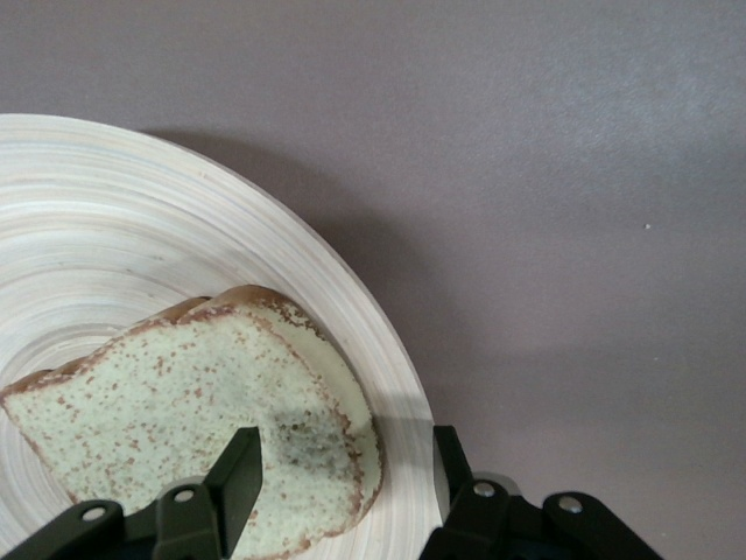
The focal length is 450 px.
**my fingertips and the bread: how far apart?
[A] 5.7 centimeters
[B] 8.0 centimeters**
[B]

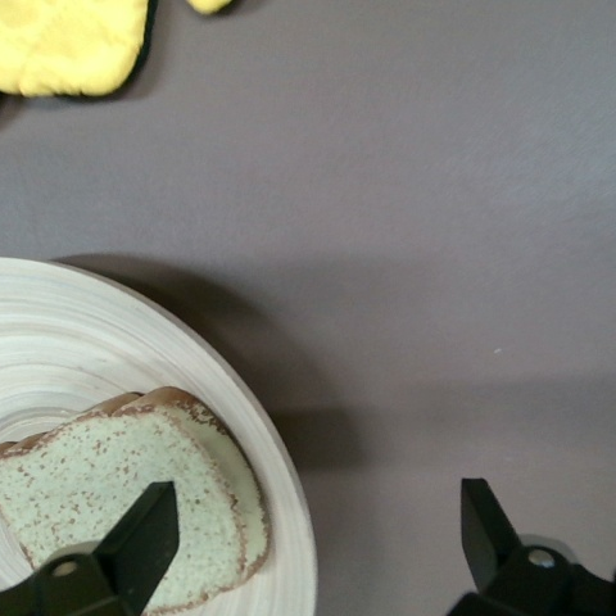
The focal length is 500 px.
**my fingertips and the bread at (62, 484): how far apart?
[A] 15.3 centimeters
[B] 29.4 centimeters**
[A]

